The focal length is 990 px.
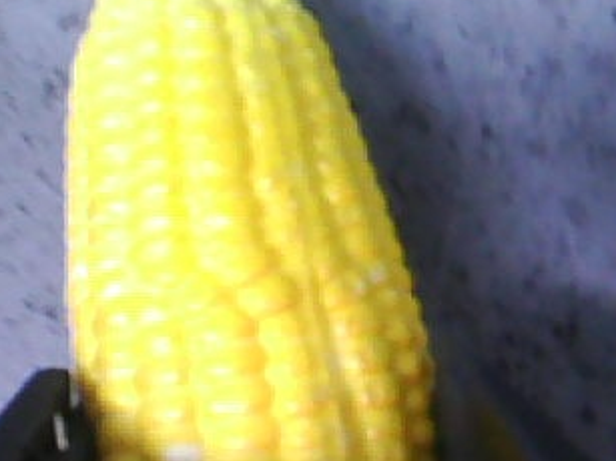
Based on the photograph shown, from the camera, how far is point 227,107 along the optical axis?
11.3 cm

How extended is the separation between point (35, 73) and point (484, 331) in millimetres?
92

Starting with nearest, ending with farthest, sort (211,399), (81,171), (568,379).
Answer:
(211,399), (81,171), (568,379)

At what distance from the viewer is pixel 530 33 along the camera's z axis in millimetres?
165

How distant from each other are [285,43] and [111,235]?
3.4 centimetres

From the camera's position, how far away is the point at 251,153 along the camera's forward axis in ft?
0.365

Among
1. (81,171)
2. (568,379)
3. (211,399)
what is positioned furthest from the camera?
(568,379)

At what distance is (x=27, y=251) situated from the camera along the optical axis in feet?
0.570

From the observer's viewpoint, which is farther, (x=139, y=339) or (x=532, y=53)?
(x=532, y=53)

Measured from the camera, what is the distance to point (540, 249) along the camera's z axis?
16.1 cm

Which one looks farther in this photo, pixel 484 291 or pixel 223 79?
pixel 484 291

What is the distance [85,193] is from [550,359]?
81mm

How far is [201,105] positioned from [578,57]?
7.8 cm

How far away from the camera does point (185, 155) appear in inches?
4.30

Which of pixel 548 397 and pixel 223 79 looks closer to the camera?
pixel 223 79

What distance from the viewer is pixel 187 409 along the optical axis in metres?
0.098

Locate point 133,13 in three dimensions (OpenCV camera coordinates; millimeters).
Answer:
(-22, -27, 120)

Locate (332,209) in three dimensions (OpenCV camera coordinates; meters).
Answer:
(0.003, -0.002, 0.113)

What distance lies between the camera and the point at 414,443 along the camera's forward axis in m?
0.099

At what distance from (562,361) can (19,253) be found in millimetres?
93

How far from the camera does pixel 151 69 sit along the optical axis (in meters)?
0.115

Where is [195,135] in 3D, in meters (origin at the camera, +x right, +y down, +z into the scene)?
(-0.013, -0.011, 0.110)

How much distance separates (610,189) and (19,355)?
0.337 ft
